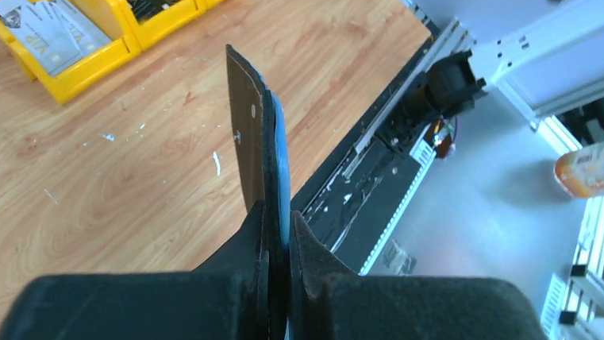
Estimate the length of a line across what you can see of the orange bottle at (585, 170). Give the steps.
Real span ≈ 10.2 cm
Opposite edges: (582, 148), (590, 196)
Span in pixels = √((590 − 582)² + (196 − 148)²) = 49 px
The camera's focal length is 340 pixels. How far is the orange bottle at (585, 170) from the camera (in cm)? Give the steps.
Depth = focal length × real span / span in pixels = 340 × 10.2 / 49 = 70.8 cm
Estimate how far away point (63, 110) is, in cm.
41.0
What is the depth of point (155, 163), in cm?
43.5
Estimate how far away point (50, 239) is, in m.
0.370
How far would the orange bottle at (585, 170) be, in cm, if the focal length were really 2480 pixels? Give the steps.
Depth = focal length × real span / span in pixels = 2480 × 10.2 / 49 = 516.2 cm
